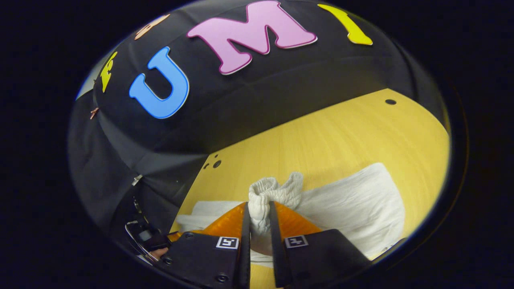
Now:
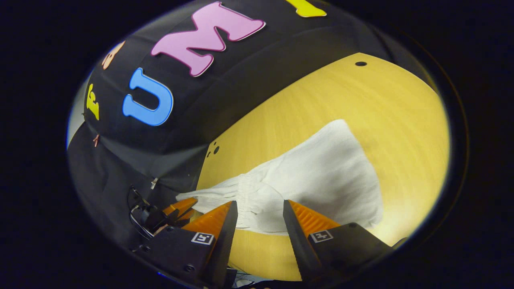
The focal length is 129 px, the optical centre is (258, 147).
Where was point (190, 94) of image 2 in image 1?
[209, 93]
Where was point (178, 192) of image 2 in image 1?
[160, 197]
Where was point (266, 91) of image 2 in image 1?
[291, 112]
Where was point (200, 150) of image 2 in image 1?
[197, 159]
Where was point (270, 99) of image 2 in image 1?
[292, 122]
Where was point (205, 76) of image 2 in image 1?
[234, 78]
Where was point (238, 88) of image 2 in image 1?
[265, 101]
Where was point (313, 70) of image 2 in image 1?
[342, 100]
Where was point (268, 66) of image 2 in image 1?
[302, 86]
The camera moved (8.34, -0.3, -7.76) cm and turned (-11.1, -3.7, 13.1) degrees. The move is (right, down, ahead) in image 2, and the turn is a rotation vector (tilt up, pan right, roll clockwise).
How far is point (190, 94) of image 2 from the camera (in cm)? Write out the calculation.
Same point in image 1: (209, 93)
Lens distortion: too large to triangulate
Depth by eye ≈ 47.4 cm
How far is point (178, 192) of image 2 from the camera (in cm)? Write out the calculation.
Same point in image 1: (160, 197)
Lens distortion: too large to triangulate
Depth by eye ≈ 85.5 cm
